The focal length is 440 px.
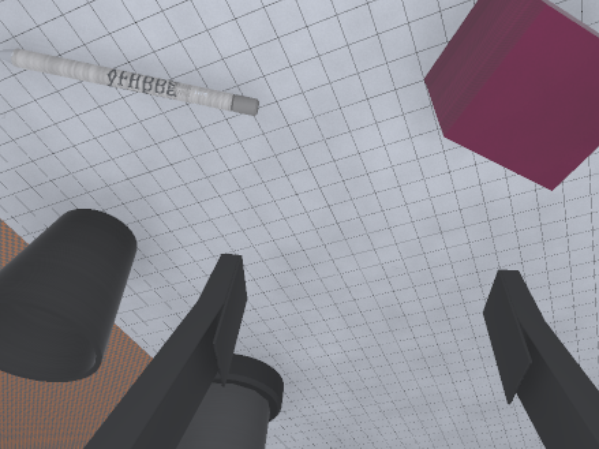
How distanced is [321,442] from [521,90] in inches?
16.47

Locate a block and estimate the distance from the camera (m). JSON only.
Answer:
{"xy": [532, 83], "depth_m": 0.144}

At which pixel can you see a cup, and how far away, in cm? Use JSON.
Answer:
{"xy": [60, 285], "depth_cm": 22.8}

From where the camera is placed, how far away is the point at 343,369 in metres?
0.374

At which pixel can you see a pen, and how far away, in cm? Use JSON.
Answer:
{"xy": [128, 81], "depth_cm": 20.9}

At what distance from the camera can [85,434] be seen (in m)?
2.096

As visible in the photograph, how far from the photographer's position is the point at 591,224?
0.251 metres

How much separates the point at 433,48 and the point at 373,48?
0.090 ft

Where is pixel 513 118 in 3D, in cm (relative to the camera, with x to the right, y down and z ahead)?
(7.9, -3.9, 15.3)

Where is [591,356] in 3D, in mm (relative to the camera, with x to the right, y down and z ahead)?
(229, 103, 338)

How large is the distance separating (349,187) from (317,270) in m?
0.072

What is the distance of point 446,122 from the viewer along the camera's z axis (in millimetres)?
163

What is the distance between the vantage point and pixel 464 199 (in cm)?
24.7

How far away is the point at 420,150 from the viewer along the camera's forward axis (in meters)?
0.228

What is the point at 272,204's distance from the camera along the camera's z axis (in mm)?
262

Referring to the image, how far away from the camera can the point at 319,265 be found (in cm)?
29.4
